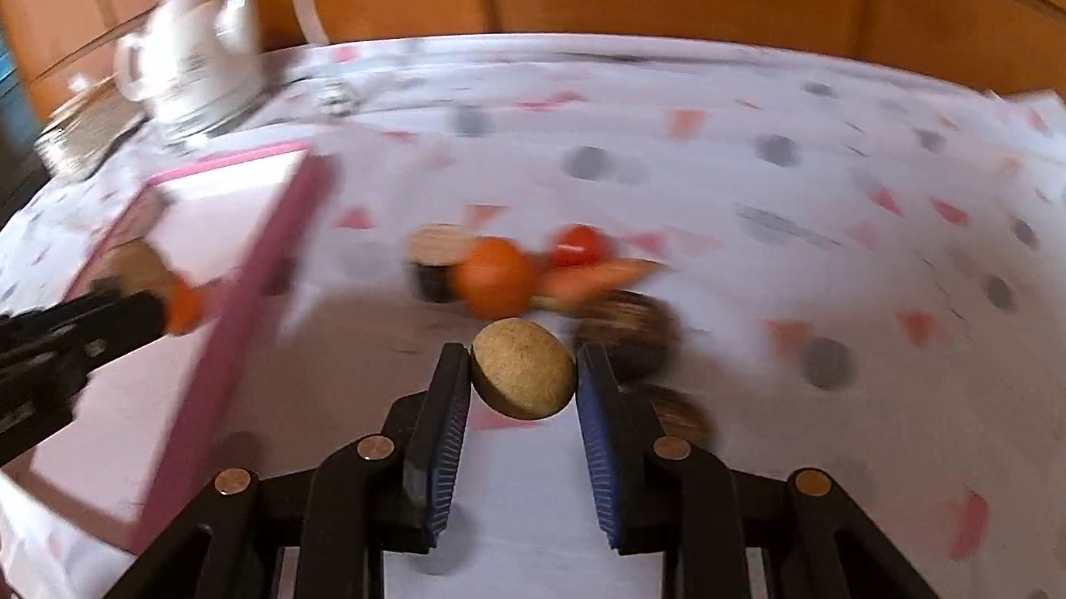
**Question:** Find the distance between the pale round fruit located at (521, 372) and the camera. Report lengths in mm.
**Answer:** The distance from the camera to the pale round fruit located at (521, 372) is 111 millimeters.

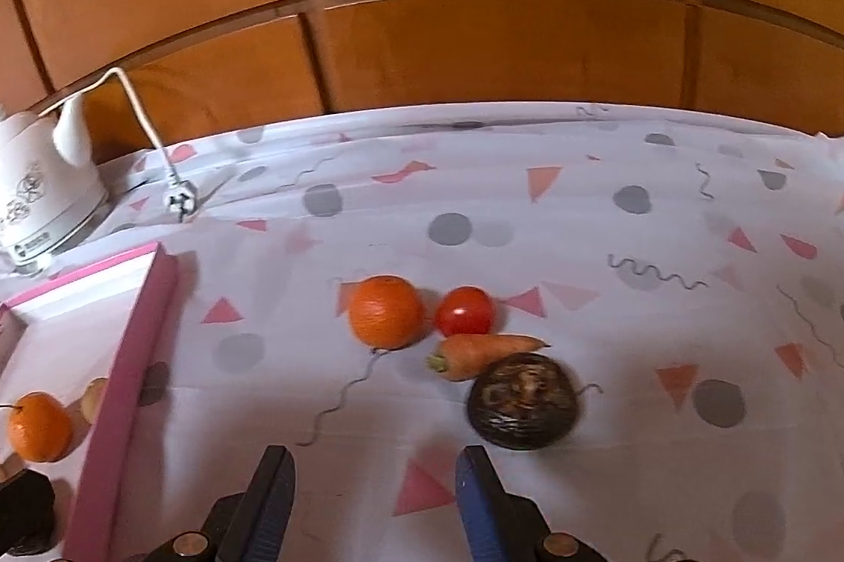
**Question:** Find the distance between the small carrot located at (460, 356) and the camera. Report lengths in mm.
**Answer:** The distance from the camera to the small carrot located at (460, 356) is 205 millimeters.

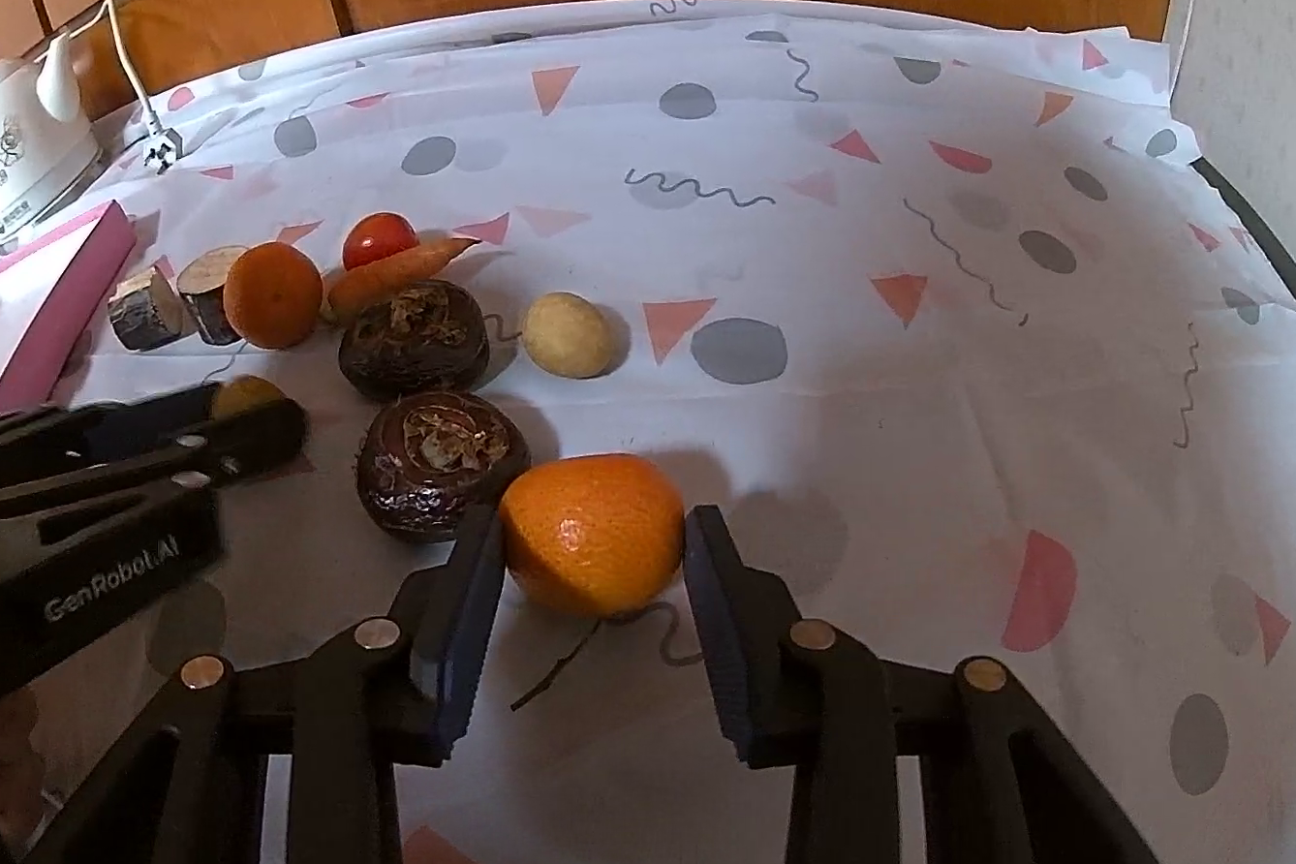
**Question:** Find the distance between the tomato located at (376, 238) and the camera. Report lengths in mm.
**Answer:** The distance from the camera to the tomato located at (376, 238) is 210 millimeters.

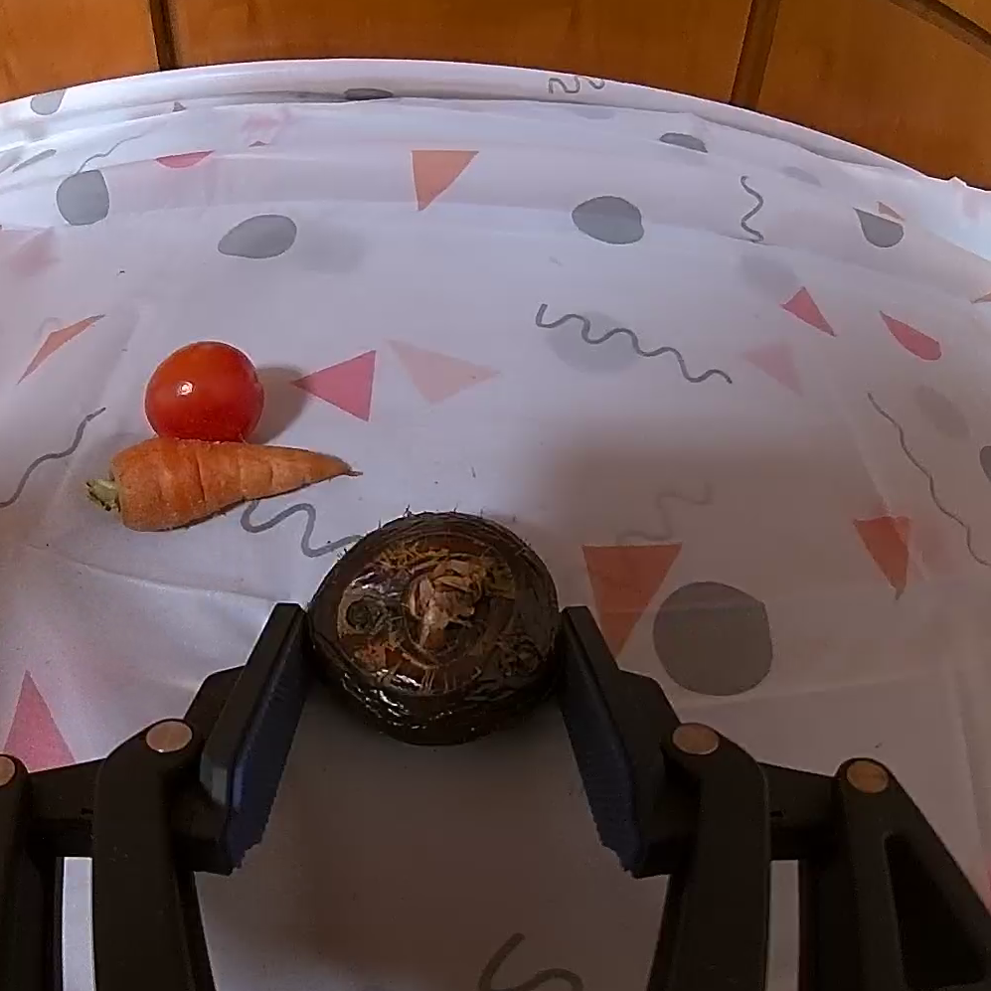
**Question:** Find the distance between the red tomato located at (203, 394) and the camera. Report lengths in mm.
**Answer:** The distance from the camera to the red tomato located at (203, 394) is 140 millimeters.

